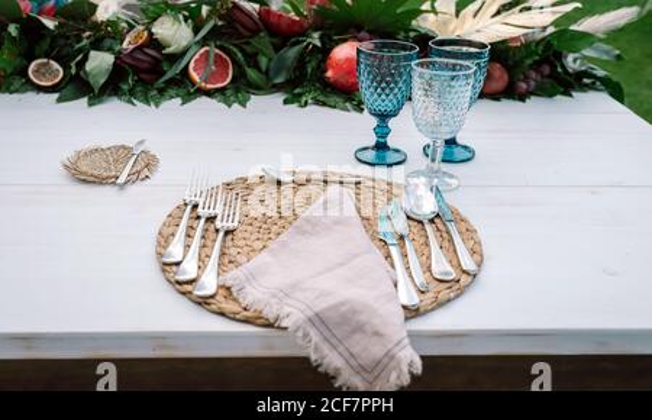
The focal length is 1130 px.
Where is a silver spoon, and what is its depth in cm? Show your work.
Pixel: (425, 213)
Edges: (412, 180), (446, 280)
Apparent size = sqrt((446 - 412)^2 + (280 - 180)^2) = 106 px
Physical size: about 13.1 cm
Depth = focal length * physical size / apparent size = 1130 * 13.1 / 106 = 139.7 cm
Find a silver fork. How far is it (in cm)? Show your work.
Pixel: (222, 228)
Edges: (203, 296), (235, 193)
Apparent size = sqrt((235 - 203)^2 + (296 - 193)^2) = 108 px
Physical size: about 12.9 cm
Depth = focal length * physical size / apparent size = 1130 * 12.9 / 108 = 135.0 cm
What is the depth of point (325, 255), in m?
1.25
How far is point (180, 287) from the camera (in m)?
1.23
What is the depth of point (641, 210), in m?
1.44
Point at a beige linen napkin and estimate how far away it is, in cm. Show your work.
Pixel: (332, 296)
Edges: (287, 231), (397, 387)
Apparent size = sqrt((397 - 287)^2 + (387 - 231)^2) = 191 px
Physical size: about 20.3 cm
Depth = focal length * physical size / apparent size = 1130 * 20.3 / 191 = 120.1 cm
